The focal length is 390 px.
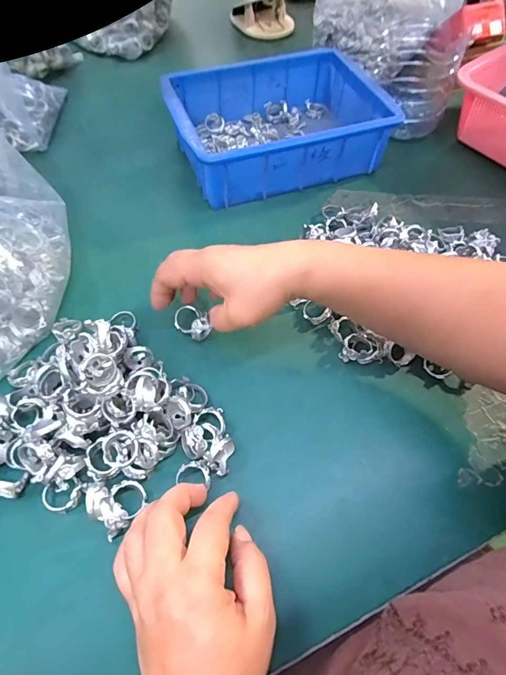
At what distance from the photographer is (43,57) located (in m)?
0.564

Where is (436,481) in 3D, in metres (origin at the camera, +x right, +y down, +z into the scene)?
(0.142, 0.111, 0.302)

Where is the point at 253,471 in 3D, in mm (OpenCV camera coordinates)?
(0, 102, 299)

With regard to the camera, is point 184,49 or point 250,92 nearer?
point 250,92

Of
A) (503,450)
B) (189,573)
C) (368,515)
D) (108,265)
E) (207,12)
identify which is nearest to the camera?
(189,573)

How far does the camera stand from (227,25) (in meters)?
0.688

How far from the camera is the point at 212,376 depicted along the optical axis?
1.126 ft

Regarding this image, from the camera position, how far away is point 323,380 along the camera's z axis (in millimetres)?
344

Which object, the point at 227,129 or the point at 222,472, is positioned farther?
the point at 227,129

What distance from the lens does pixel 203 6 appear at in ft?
2.374

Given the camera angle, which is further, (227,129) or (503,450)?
(227,129)

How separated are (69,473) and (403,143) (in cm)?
54.7

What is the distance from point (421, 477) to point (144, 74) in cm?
66.3

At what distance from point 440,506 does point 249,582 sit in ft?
0.513

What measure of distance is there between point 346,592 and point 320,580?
1.8 centimetres

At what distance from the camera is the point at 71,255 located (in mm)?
407

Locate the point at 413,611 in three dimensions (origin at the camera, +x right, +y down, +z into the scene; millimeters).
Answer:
(85, 145, 207)

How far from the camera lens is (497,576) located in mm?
191

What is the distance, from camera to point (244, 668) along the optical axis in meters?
0.201

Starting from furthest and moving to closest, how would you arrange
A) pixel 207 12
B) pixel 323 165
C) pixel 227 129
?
pixel 207 12 → pixel 227 129 → pixel 323 165

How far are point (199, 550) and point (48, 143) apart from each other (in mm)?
520

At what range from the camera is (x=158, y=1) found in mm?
616

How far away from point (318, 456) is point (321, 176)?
0.329 m
